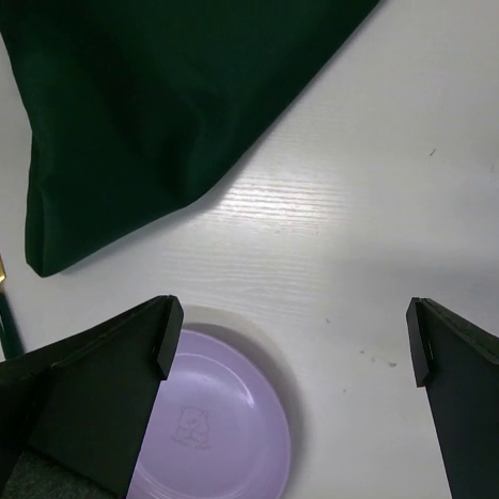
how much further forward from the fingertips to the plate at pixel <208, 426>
roughly 43 mm
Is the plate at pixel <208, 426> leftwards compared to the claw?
yes
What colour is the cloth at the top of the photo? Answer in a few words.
Dark green.
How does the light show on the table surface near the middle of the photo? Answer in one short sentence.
A bright, glossy reflection shows there, bringing out fine lines in the surface.
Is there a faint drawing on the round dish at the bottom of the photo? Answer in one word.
Yes
